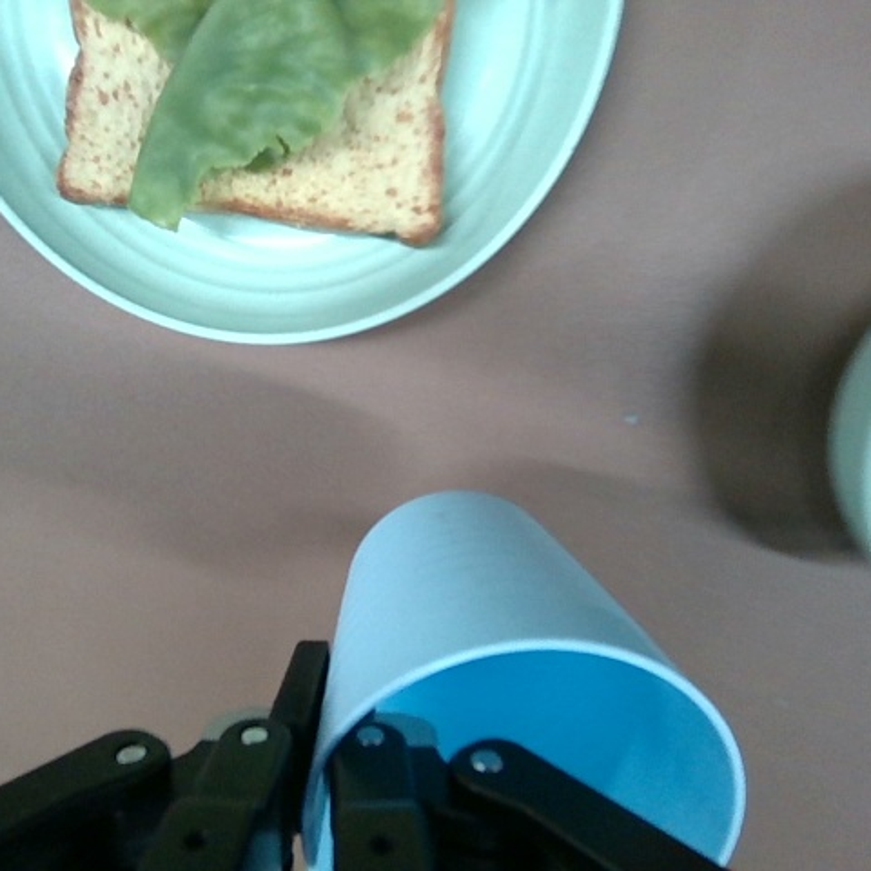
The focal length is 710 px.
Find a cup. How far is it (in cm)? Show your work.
Location: (476, 630)
Edges: (330, 682), (683, 675)
Span in the image = √((683 - 330)² + (682 - 675)²) = 353 px
Actual span ≈ 6.2 cm
Distance from the camera = focal length × actual span / span in the image = 710 × 6.2 / 353 = 12.5 cm
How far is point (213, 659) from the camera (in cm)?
27.8
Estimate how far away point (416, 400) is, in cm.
24.6
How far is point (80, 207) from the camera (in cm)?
22.1
